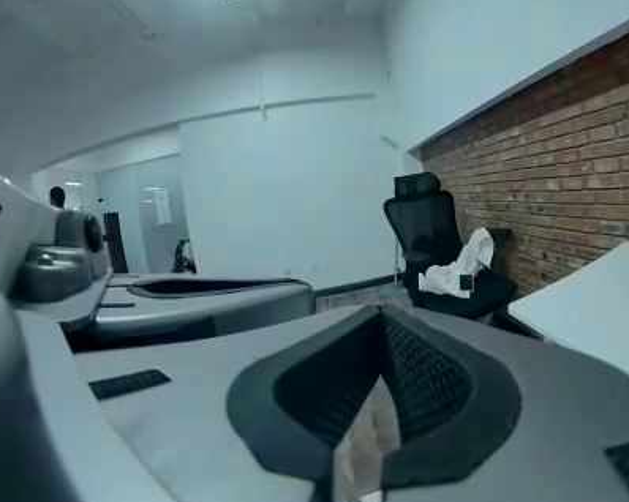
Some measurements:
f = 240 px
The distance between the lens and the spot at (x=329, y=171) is 2.34 m.
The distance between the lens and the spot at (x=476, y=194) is 1.29 m.
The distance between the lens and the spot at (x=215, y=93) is 2.28 m.
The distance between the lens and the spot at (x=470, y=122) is 1.12 m.
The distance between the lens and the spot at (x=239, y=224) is 2.57 m.
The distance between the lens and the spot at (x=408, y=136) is 1.93 m.
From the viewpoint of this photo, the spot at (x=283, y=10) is 1.81 m away.
